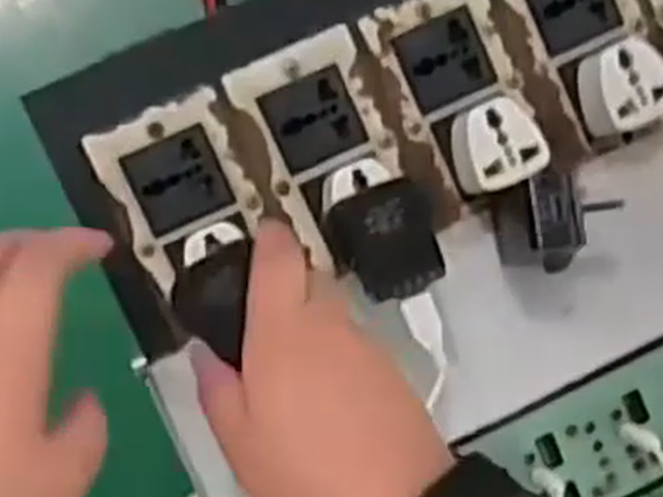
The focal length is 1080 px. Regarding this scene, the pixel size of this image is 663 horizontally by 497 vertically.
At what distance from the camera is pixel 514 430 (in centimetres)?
53.1

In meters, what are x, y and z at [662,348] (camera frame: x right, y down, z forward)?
(0.168, 0.051, 0.544)

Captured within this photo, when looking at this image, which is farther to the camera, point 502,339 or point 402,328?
point 502,339

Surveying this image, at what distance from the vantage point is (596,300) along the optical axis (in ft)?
1.731

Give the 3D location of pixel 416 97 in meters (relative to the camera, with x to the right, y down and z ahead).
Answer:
(0.041, -0.071, 0.526)

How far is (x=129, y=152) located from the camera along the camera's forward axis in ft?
1.649

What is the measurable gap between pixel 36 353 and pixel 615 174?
300mm

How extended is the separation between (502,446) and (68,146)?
252mm

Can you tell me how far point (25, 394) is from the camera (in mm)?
362

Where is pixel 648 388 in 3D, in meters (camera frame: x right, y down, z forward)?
(0.161, 0.071, 0.545)

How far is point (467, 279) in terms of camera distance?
52.2cm

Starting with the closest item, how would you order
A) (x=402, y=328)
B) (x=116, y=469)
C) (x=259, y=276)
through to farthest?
1. (x=259, y=276)
2. (x=402, y=328)
3. (x=116, y=469)

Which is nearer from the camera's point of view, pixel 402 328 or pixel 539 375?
pixel 402 328

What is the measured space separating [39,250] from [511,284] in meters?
0.239

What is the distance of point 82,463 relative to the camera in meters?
0.370

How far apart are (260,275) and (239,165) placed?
100 mm

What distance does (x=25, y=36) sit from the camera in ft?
4.291

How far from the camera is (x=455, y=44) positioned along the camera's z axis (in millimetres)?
528

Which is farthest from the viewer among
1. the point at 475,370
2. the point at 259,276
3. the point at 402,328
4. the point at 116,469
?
the point at 116,469

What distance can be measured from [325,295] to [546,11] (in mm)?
198

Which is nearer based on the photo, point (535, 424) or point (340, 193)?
point (340, 193)

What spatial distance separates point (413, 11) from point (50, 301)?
24.0 cm

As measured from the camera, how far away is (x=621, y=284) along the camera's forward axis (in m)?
0.528
